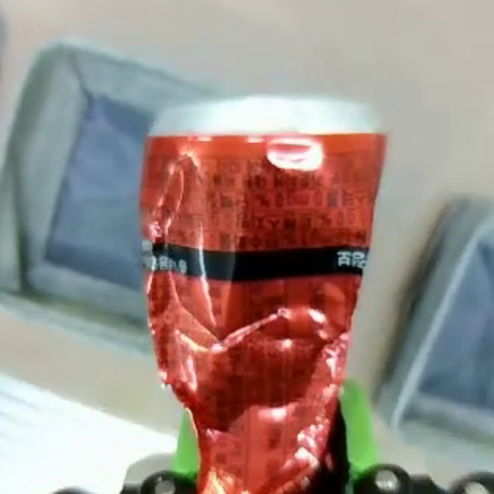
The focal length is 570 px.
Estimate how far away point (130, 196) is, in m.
0.488
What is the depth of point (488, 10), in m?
0.462
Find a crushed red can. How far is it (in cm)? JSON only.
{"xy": [259, 184], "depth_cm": 9.7}
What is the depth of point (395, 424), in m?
0.455
